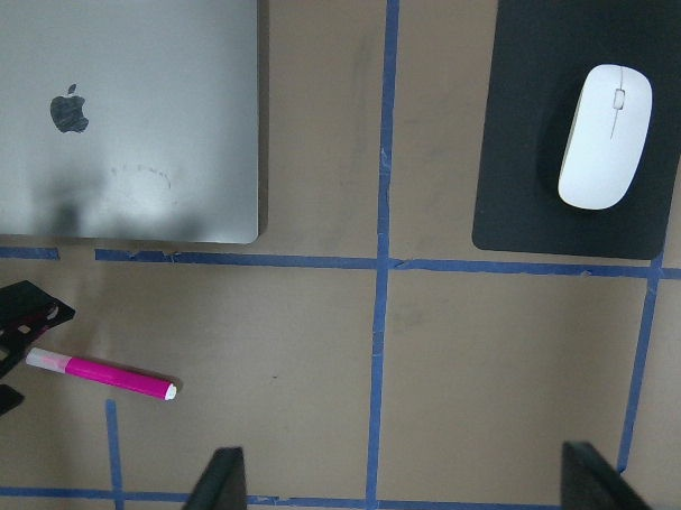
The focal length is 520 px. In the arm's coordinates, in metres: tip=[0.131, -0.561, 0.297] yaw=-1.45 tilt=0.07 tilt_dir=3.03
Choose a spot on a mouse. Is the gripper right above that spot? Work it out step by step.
Mouse: at (612, 118)
Going straight down, the gripper lands at: (381, 280)
Offset right in the image ≈ 0.181 m
Offset up in the image ≈ 0.132 m
Image right, in the arm's axes = (cos(yaw), sin(yaw)) = (cos(-1.45), sin(-1.45)) = (0.121, -0.993)
Image up, in the arm's axes = (-sin(yaw), cos(yaw)) = (0.993, 0.121)
Move = offset right × image right + offset up × image up = 0.181 × (0.121, -0.993) + 0.132 × (0.993, 0.121) = (0.153, -0.164) m
New position = tip + move = (0.131, -0.561) + (0.153, -0.164) = (0.284, -0.725) m
Length of the move = √(0.153² + (-0.164)²) = 0.224 m
Lined up (within 0.02 m)? 0.224 ≥ 0.02, so no
